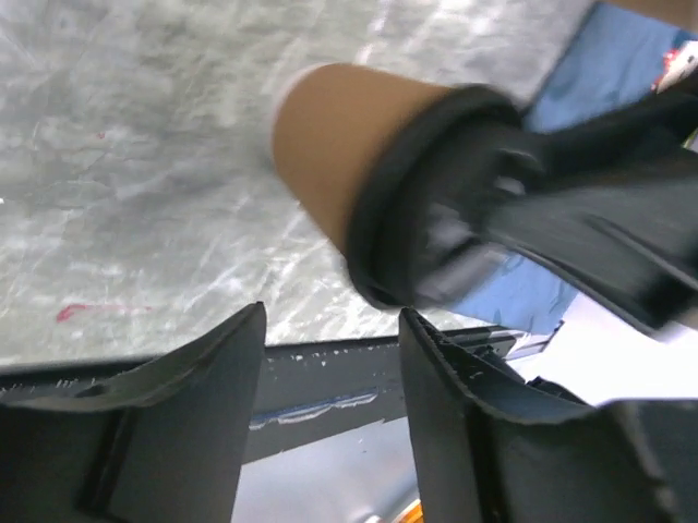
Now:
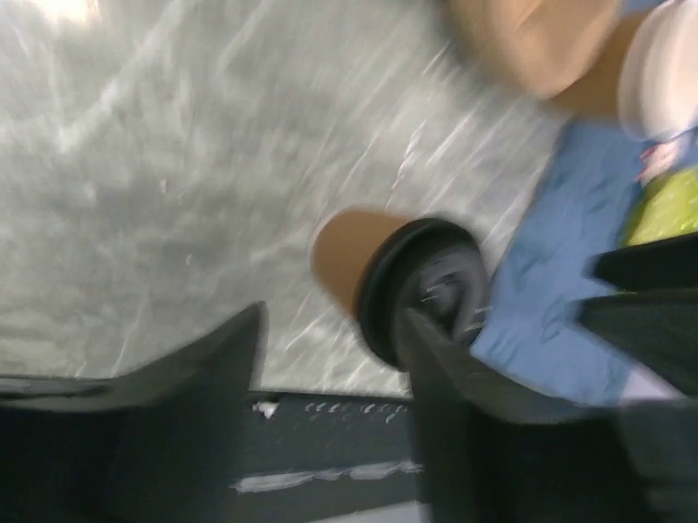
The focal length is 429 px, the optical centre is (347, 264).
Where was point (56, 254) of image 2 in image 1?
out of view
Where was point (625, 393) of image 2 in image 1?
[569, 312]
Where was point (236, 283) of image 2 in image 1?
[100, 227]
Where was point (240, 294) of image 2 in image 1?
[110, 241]
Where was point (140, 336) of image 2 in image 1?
out of view
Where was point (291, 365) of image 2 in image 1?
[199, 320]
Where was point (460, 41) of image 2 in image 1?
out of view
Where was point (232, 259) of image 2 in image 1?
[88, 193]
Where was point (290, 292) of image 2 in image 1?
[191, 234]
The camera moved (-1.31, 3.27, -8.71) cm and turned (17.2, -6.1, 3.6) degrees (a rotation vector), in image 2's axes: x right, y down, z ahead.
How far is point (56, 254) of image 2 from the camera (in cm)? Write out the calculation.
Same point in image 1: out of view, so can't triangulate
Depth by eye ~ 21.4 cm
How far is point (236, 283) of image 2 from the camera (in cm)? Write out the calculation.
Same point in image 1: (100, 227)
Lens distortion: small
Corrected for the turn = (100, 227) rotated by (-17.2, 6.1, -3.6) degrees = (155, 370)
Parallax in y = 370 - 283 = 87 px
Pixels from centre = 370 - 264 = 106 px
Depth = (focal length * move down - pixels from centre * move ahead) / parallax = (429 * 3.27 - 106 * (-8.71)) / 87 = (1402.83 - (-923.26)) / 87 = 2326.09 / 87 = 26.7 cm
